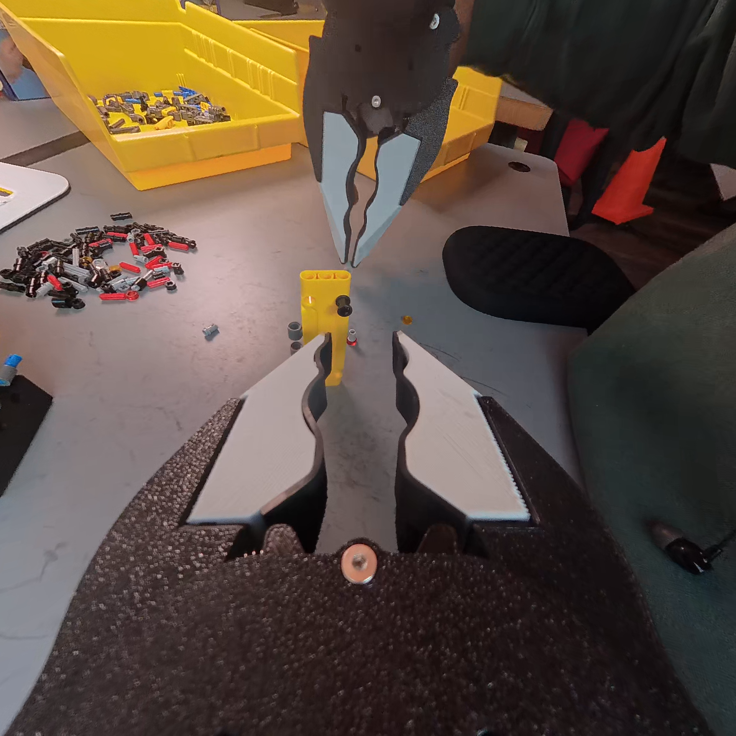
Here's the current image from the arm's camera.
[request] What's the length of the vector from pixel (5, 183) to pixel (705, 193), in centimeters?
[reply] 396.0 cm
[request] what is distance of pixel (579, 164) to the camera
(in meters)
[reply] 0.961 m
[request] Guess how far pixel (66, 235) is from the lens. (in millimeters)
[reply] 267 mm
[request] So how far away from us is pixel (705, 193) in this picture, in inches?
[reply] 97.8 in
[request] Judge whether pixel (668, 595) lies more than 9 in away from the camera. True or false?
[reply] false
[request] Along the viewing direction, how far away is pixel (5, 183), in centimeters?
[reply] 29.1 cm
